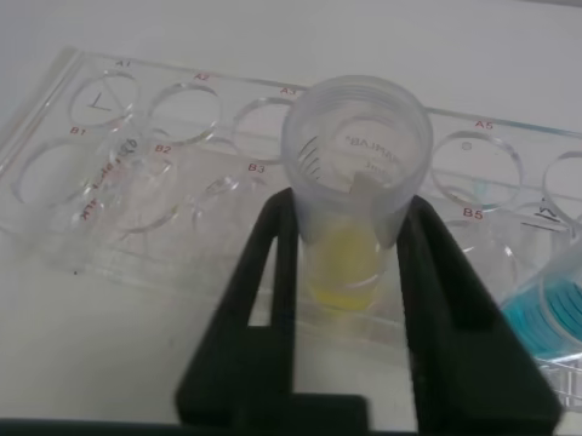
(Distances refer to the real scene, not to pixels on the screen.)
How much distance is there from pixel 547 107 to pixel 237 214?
18.8 centimetres

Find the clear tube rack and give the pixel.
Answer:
[86, 145]

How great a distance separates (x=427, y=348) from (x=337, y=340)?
0.10 m

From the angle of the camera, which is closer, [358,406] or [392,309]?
[358,406]

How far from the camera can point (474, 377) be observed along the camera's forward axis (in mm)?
66

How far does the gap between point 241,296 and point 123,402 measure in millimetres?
124

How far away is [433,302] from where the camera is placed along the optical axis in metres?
0.08

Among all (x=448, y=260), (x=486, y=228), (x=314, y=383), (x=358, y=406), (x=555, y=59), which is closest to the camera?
(x=358, y=406)

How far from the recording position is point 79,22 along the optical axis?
290 millimetres

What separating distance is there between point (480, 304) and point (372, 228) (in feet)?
0.12

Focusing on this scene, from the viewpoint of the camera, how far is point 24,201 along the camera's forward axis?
0.23 m

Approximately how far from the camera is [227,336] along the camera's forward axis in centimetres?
7.8

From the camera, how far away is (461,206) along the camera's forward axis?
199mm

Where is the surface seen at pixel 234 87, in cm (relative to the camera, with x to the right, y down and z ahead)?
(-3.5, -8.1, 24.8)

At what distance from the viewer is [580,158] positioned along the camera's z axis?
0.20 m

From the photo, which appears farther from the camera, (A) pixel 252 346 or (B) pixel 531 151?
(B) pixel 531 151

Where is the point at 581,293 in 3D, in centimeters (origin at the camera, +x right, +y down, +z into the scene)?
(8.3, 2.2, 10.6)

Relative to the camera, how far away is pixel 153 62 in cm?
26.5
